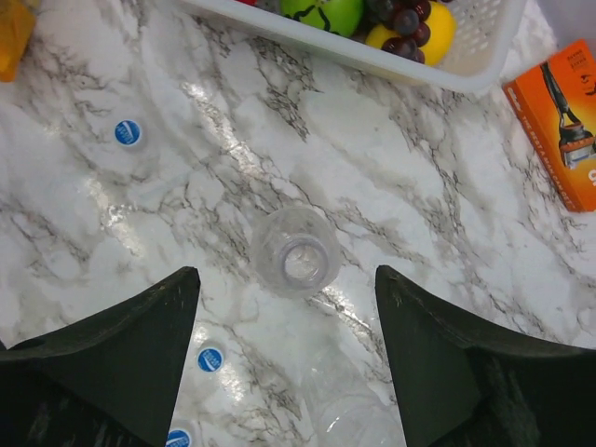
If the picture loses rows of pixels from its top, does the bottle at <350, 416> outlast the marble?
Yes.
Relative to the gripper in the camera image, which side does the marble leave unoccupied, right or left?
Left.
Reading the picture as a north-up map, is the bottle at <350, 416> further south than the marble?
Yes.
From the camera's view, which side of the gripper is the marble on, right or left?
Right.
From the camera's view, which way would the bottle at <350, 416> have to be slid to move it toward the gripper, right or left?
Left.
